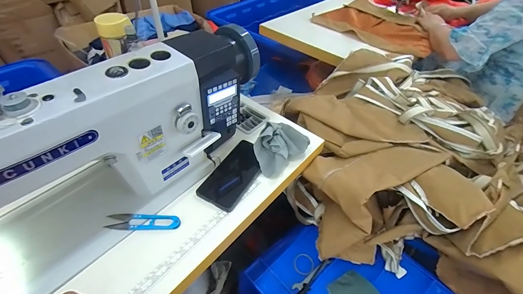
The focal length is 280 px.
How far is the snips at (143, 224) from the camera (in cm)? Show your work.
Endpoints: (104, 226), (180, 225)
Real span ≈ 12.5 cm
Apparent span = √((180 − 104)² + (226 − 225)²) = 76 px
Distance = focal length × real span ÷ apparent span = 280 × 12.5 ÷ 76 = 46.1 cm
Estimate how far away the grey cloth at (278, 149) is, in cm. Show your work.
Endpoints: (262, 173), (305, 135)
Real span ≈ 11.8 cm
Apparent span = √((305 − 262)² + (173 − 135)²) = 57 px
Distance = focal length × real span ÷ apparent span = 280 × 11.8 ÷ 57 = 58.0 cm
